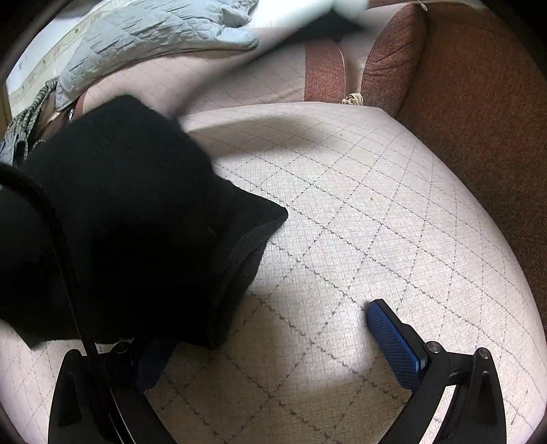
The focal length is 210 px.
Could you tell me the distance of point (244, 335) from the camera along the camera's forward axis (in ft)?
0.371

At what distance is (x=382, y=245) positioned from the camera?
0.492 feet

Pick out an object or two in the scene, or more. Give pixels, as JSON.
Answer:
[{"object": "pants", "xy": [130, 218]}, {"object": "brown armrest", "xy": [479, 113]}]

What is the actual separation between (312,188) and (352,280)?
9.7cm

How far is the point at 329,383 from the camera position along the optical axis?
9.4cm

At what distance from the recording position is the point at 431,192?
0.650ft

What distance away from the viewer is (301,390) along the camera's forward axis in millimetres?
92

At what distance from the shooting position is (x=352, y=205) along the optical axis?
17.7 centimetres

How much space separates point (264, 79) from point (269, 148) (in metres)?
0.311

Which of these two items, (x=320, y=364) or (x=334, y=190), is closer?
(x=320, y=364)

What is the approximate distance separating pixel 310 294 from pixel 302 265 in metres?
0.022

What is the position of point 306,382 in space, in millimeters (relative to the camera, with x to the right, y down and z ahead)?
(17, 76, 95)

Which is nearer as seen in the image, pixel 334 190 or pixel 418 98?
pixel 334 190

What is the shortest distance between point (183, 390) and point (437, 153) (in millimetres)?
492

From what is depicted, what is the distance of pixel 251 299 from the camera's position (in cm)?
12.7

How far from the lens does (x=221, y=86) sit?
391 millimetres

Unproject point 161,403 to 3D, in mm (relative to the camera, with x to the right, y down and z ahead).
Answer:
(-66, 95, 83)

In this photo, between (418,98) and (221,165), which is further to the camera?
(418,98)
